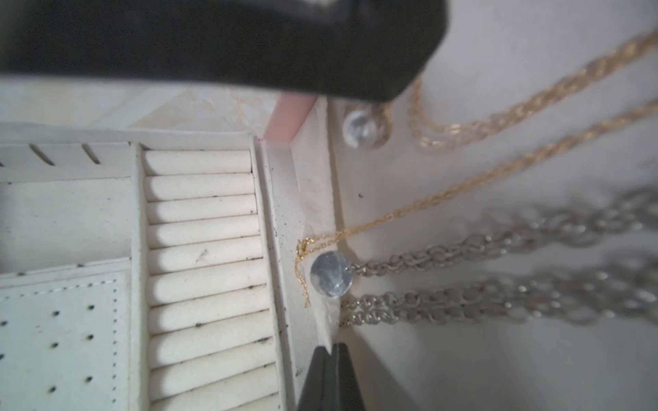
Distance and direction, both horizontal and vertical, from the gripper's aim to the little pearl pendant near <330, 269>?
0.1 centimetres right, then 2.9 centimetres up.

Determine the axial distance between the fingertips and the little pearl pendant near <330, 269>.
1.2 centimetres.

